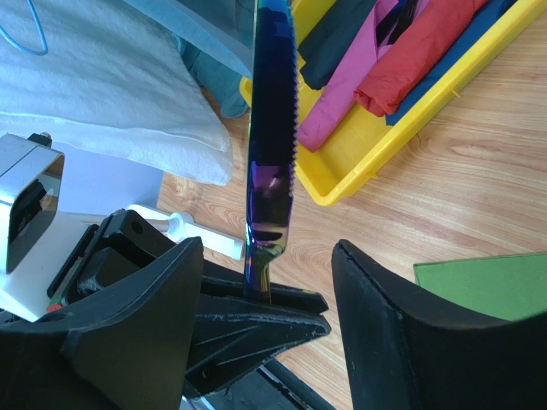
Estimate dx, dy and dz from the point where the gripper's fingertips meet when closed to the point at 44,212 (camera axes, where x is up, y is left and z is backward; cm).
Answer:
(1.3, 9.7, -0.9)

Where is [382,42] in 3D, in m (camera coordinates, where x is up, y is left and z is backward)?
(0.189, -0.127, -0.428)

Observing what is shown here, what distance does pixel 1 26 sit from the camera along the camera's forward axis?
39.8cm

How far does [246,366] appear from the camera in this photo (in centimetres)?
20.3

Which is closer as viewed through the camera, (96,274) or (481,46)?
(96,274)

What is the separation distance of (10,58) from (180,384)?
1.462 ft

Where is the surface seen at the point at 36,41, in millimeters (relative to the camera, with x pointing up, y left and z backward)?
(200, 289, -437)

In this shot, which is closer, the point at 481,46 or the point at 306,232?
the point at 481,46

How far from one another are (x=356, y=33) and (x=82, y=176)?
0.58 m

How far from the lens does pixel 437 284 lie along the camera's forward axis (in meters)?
0.41

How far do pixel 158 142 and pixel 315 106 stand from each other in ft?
0.70

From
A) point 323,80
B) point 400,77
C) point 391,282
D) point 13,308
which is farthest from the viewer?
point 323,80

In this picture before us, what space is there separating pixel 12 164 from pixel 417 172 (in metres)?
0.40

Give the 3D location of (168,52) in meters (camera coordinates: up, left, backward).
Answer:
(0.269, 0.184, -0.638)

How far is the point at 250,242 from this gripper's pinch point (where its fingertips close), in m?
0.02

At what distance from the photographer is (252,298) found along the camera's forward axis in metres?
0.19

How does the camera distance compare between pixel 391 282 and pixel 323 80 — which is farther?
pixel 323 80

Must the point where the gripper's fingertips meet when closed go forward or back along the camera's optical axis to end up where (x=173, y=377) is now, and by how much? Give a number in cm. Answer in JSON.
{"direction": "back", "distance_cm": 4.3}

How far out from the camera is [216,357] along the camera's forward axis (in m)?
0.20

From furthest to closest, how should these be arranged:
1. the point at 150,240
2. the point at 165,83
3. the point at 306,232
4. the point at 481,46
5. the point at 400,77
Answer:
the point at 165,83 > the point at 306,232 > the point at 400,77 > the point at 481,46 > the point at 150,240

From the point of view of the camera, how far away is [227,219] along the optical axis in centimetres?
64.7

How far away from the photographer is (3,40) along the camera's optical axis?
1.329 feet

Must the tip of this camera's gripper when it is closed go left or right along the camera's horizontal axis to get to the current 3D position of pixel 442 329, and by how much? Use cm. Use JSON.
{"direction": "right", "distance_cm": 2.8}

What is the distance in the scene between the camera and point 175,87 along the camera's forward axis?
0.59 m

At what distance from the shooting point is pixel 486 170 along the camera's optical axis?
381 mm

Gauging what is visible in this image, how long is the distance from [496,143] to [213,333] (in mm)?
345

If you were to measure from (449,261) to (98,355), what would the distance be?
0.41 metres
